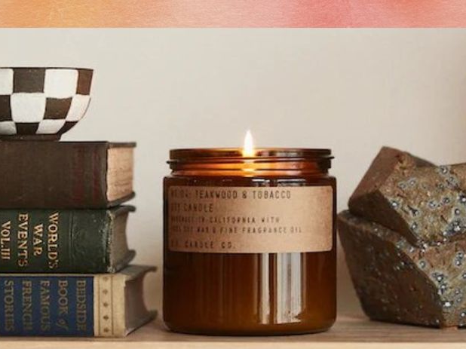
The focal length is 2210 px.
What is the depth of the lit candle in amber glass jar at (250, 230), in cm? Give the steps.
Endpoints: (259, 148), (258, 336)
True span ≈ 9.5 cm
Span in pixels = √((259 - 258)² + (336 - 148)²) = 188 px
Distance = focal length × true span / span in pixels = 2210 × 9.5 / 188 = 111.7 cm
